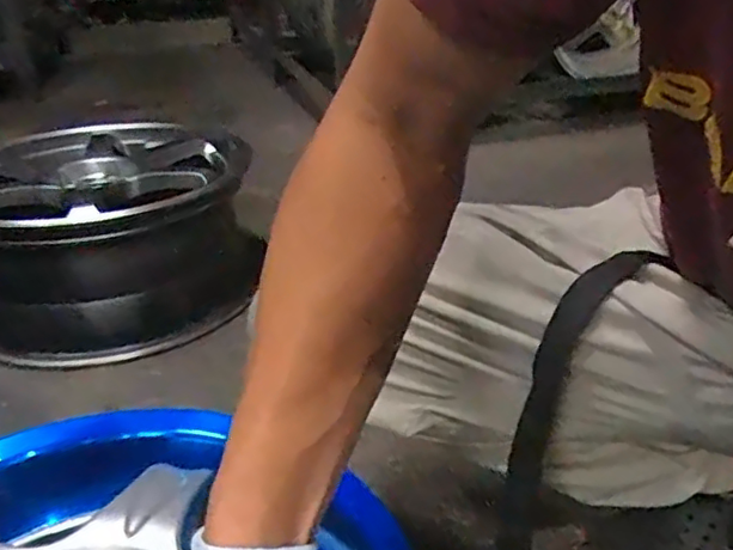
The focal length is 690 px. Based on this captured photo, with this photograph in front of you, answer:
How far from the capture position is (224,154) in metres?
1.104

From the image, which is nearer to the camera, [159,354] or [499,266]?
[499,266]

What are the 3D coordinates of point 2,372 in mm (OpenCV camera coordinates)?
(-475, 127, 888)

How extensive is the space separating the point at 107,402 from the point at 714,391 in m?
0.709

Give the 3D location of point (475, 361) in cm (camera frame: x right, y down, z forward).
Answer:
(7.6, 6.1, 48.8)

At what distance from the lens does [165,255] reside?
92.3 cm

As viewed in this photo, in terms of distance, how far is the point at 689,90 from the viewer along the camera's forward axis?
26.7cm

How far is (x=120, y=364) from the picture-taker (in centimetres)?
89.8

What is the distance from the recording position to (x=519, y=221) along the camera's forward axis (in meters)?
0.520

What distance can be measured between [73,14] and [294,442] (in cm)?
225.2

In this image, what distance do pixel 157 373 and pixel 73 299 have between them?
144 millimetres

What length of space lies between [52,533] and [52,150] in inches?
28.40

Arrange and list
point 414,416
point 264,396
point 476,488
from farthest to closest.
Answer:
point 476,488 → point 414,416 → point 264,396

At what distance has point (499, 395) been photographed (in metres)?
0.491

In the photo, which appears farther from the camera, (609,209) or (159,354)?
(159,354)

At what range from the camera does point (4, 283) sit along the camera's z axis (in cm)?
84.8

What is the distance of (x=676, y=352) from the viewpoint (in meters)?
0.410

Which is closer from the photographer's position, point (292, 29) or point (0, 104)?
point (292, 29)

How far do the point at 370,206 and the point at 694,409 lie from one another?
250 millimetres

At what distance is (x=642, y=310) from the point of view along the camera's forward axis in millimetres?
419

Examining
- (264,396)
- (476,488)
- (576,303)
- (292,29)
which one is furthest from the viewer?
(292,29)

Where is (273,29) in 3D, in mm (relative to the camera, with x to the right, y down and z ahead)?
(-281, -739, 2072)

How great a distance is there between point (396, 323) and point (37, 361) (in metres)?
0.715
